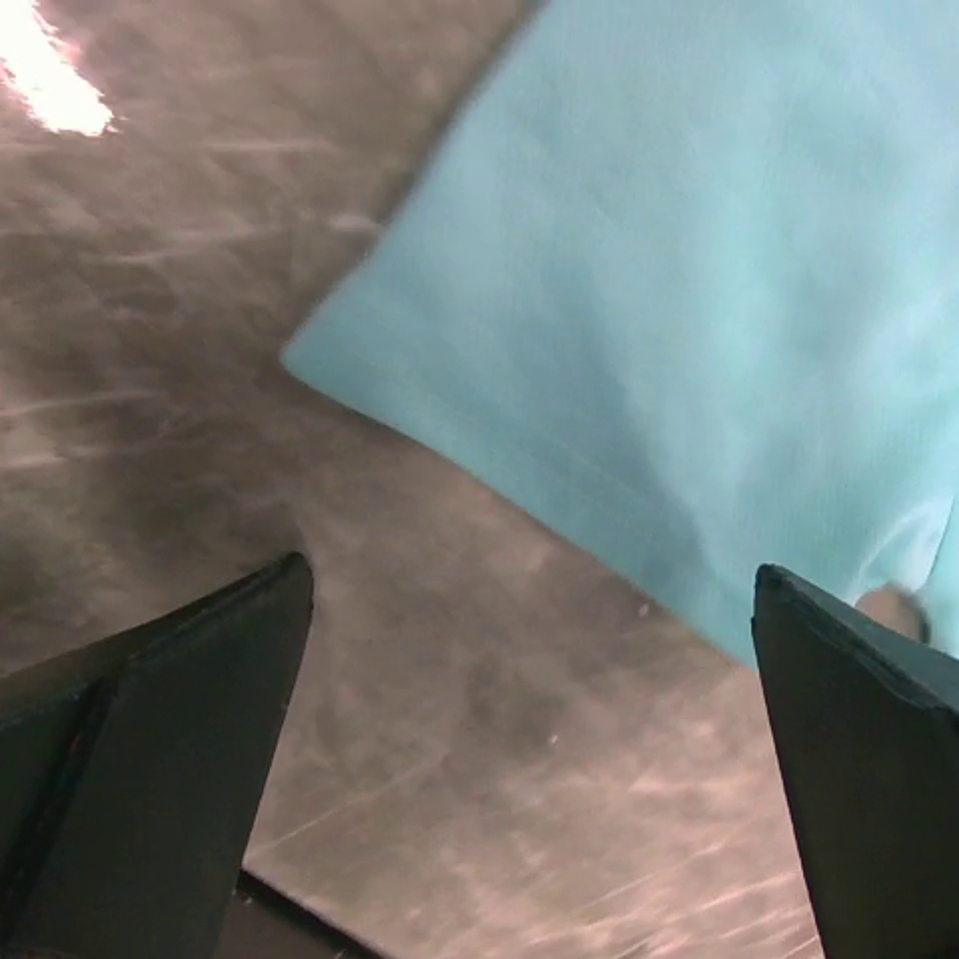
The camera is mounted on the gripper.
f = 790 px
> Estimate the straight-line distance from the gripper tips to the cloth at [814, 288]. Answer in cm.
8.1 centimeters.
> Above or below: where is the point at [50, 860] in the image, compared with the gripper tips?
Below.
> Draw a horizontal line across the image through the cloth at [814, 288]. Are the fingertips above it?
No.
